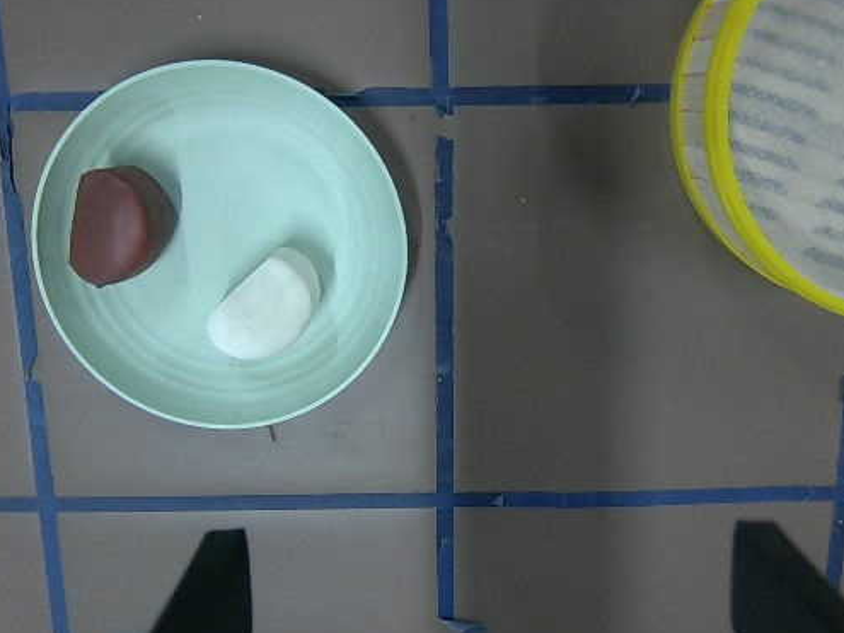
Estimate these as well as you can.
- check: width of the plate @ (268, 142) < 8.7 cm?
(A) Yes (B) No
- B
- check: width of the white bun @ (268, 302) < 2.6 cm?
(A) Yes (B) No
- B
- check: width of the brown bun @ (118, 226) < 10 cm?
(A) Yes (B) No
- A
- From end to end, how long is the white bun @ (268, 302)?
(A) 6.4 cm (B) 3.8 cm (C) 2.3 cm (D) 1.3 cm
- A
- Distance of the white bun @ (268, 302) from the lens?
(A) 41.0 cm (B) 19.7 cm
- A
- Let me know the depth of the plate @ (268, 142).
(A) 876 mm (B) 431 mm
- B
